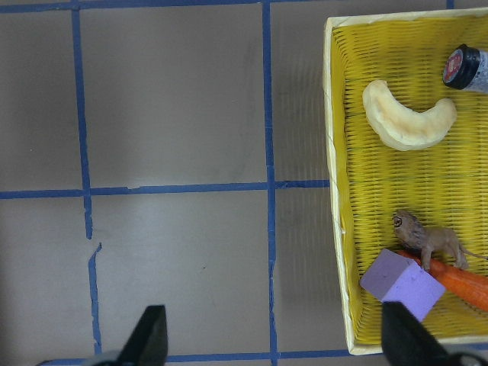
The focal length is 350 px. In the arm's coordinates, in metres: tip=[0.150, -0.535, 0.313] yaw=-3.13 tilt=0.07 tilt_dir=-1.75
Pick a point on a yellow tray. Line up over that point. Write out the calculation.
Yellow tray: at (402, 49)
Going straight down, the gripper lands at: (253, 220)
Offset right in the image: about 0.187 m
Offset up in the image: about 0.211 m
Image right, in the arm's axes = (cos(yaw), sin(yaw)) = (cos(-3.13), sin(-3.13)) = (-1.000, -0.012)
Image up, in the arm's axes = (-sin(yaw), cos(yaw)) = (0.012, -1.000)
Move = offset right * image right + offset up * image up = 0.187 * (-1.000, -0.012) + 0.211 * (0.012, -1.000) = (-0.184, -0.213) m
Goal = tip + move = (0.150, -0.535) + (-0.184, -0.213) = (-0.034, -0.748) m
Length of the move = sqrt((-0.184)^2 + (-0.213)^2) = 0.281 m
Lined up to begin with (within 0.02 m)? 0.281 >= 0.02, so no
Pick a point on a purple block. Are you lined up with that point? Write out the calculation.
Purple block: at (393, 278)
Going straight down, the gripper lands at: (253, 220)
Offset right in the image: about 0.158 m
Offset up in the image: about -0.063 m
Image right, in the arm's axes = (cos(yaw), sin(yaw)) = (cos(-3.13), sin(-3.13)) = (-1.000, -0.012)
Image up, in the arm's axes = (-sin(yaw), cos(yaw)) = (0.012, -1.000)
Move = offset right * image right + offset up * image up = 0.158 * (-1.000, -0.012) + (-0.063) * (0.012, -1.000) = (-0.159, 0.061) m
Goal = tip + move = (0.150, -0.535) + (-0.159, 0.061) = (-0.009, -0.474) m
Length of the move = sqrt((-0.159)^2 + 0.061^2) = 0.170 m
Lined up (within 0.02 m)? 0.170 >= 0.02, so no
